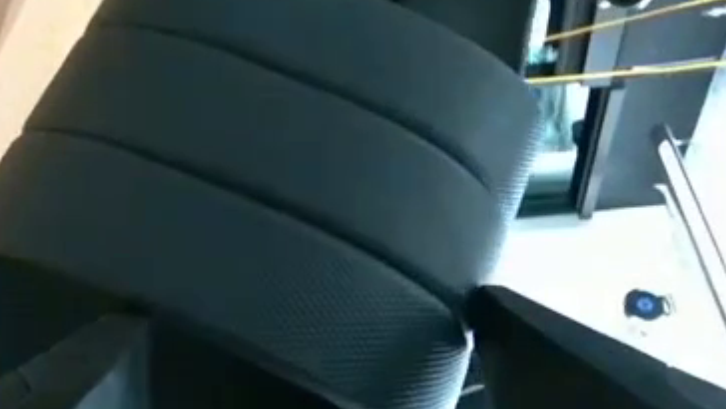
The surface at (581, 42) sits 422 cm from the camera.
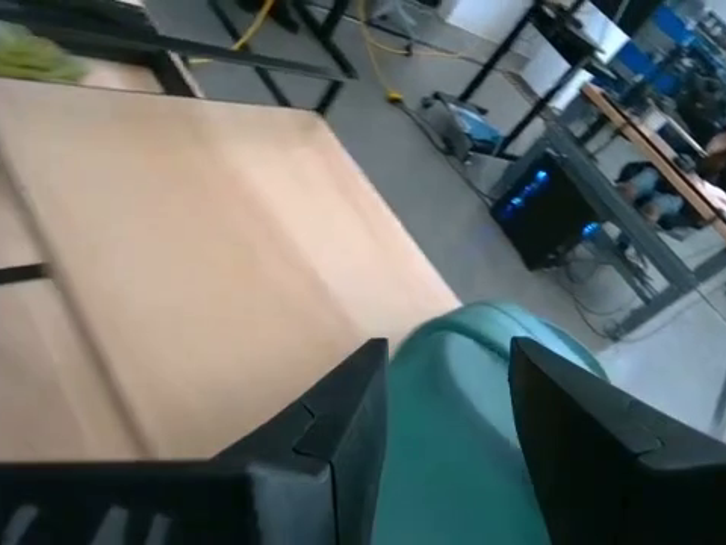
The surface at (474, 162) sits 317 cm from the camera.
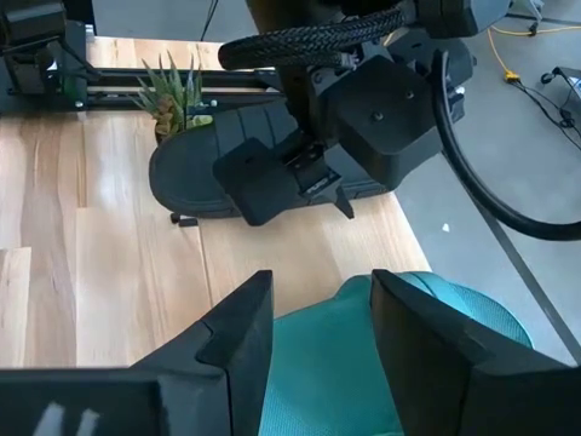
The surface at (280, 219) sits 53 cm from the camera.
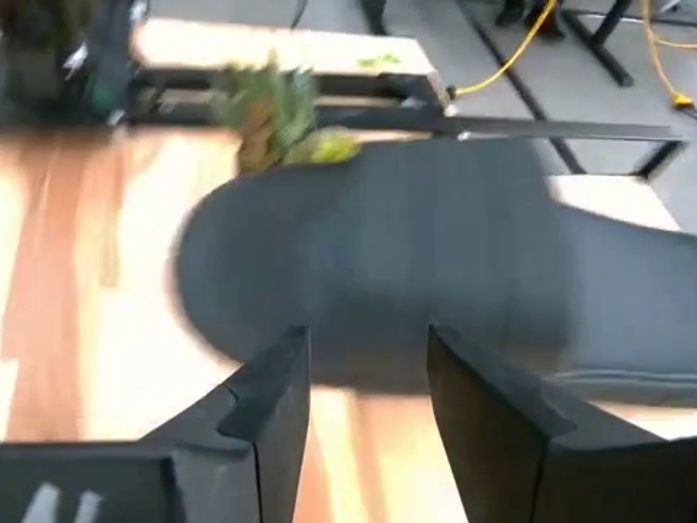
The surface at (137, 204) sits 37 cm from the camera.
